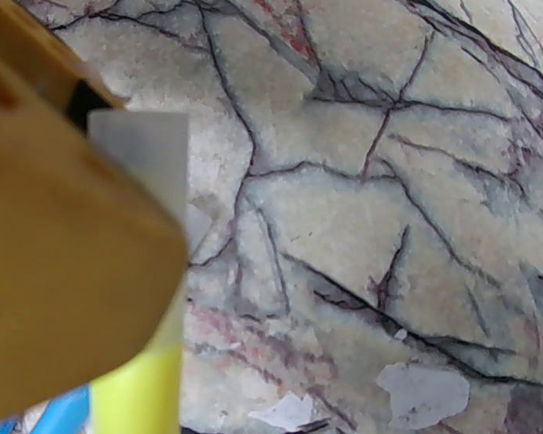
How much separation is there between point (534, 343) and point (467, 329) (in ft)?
0.100

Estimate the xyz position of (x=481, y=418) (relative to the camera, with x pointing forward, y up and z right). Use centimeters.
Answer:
(17.1, -7.2, 8.2)

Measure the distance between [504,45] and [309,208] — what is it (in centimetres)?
12.0

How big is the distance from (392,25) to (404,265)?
0.340ft

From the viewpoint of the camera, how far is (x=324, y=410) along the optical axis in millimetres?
178

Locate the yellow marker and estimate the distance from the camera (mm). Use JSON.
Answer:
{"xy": [134, 417], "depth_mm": 77}

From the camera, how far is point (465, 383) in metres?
0.176

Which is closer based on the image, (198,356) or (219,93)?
(198,356)

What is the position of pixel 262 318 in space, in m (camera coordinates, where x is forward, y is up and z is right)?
(0.189, -0.036, -0.003)

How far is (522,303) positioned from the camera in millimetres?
181

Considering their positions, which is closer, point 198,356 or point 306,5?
point 198,356

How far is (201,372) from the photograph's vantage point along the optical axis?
0.606ft

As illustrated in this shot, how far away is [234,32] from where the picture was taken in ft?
0.733

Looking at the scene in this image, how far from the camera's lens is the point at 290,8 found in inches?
8.85

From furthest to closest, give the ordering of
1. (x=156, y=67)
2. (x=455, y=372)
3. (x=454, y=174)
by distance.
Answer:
(x=156, y=67), (x=454, y=174), (x=455, y=372)

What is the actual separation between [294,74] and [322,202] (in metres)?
0.056

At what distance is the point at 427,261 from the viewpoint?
0.189m

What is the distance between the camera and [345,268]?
0.627 feet
